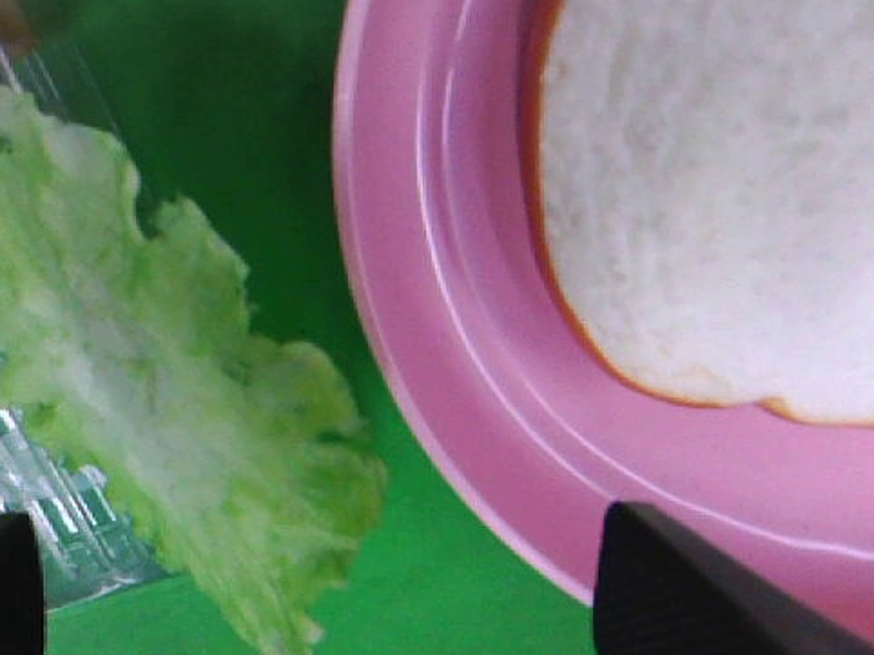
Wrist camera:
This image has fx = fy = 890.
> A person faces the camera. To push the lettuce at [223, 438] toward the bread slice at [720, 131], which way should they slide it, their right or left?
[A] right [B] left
[B]
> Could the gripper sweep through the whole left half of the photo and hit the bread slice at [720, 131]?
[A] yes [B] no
[B]
